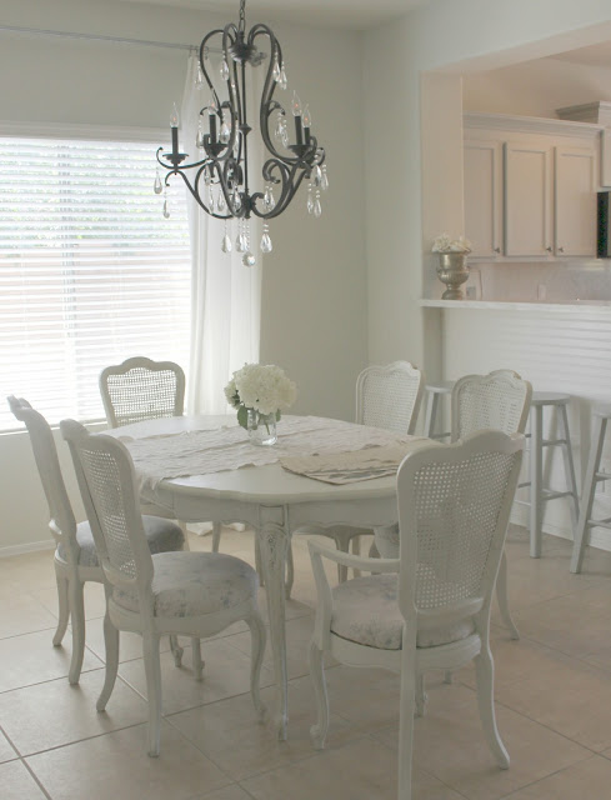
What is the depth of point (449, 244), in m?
5.090
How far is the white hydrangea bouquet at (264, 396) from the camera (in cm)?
330.9
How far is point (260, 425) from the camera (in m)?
3.453
